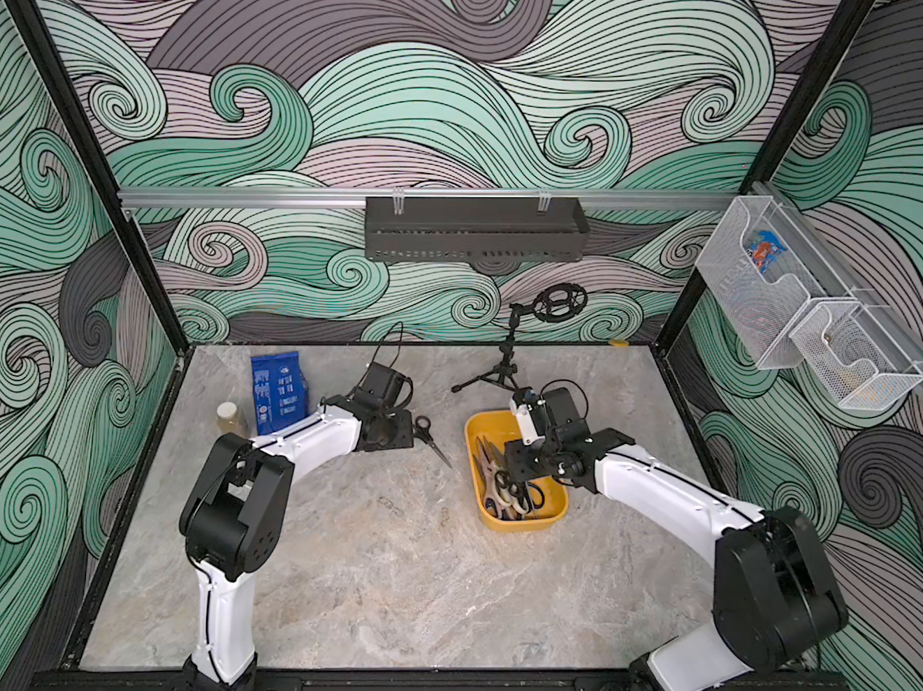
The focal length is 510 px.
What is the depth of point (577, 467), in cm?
64.8
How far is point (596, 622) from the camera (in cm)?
82.7
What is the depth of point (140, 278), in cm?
109.2
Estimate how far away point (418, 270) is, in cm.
111.2
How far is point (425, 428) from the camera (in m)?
1.08
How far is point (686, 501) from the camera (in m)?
0.52
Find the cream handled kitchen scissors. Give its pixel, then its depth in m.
(487, 470), 0.989 m
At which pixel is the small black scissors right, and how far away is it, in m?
(427, 437), 1.061 m
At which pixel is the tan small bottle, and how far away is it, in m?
(226, 412), 0.975 m
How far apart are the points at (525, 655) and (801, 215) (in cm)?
85.6
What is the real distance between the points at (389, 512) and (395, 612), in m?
0.18
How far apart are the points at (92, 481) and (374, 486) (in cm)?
51.8
